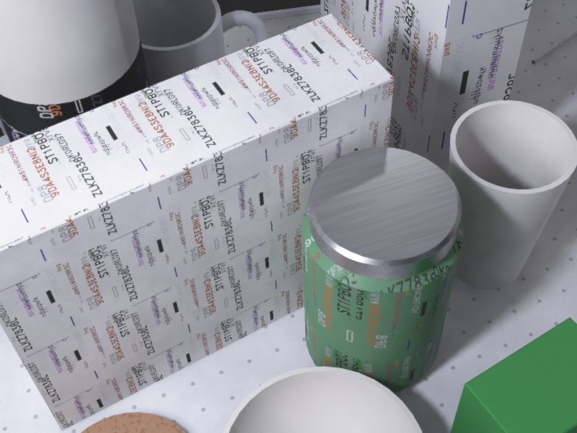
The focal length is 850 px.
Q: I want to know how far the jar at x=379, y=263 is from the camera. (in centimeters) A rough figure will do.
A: 40 cm
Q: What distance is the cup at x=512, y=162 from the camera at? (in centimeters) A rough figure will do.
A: 53 cm
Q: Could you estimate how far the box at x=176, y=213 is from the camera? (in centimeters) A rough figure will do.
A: 41 cm
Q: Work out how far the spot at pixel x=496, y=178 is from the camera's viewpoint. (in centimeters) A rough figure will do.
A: 54 cm
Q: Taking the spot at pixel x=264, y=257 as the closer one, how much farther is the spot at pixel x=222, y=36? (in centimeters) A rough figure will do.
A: 8 cm
